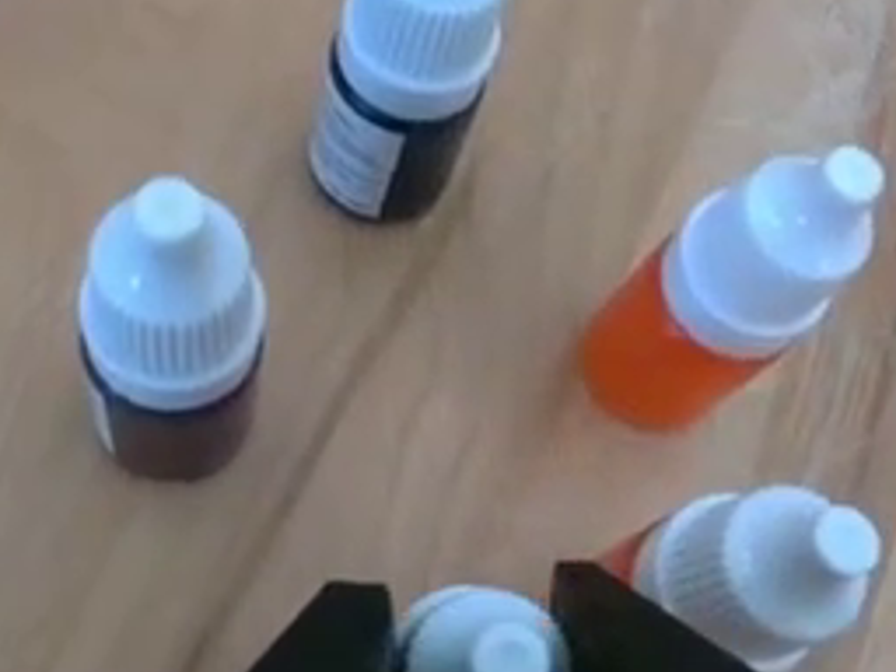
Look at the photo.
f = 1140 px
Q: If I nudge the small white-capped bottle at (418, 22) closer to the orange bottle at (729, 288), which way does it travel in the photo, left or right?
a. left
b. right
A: b
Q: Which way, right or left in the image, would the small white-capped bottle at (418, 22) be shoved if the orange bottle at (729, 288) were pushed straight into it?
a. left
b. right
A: a
